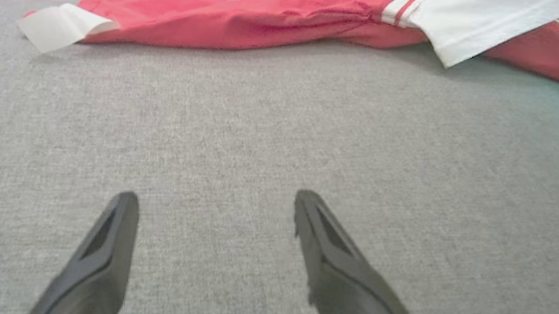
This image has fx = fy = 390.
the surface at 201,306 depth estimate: 13.7cm
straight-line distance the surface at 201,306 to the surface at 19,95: 16.1cm
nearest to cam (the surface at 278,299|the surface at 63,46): the surface at 278,299
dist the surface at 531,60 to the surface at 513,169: 14.4cm
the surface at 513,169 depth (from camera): 23.0cm
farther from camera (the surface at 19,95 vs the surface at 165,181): the surface at 19,95
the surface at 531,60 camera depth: 33.1cm
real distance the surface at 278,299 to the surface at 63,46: 21.9cm
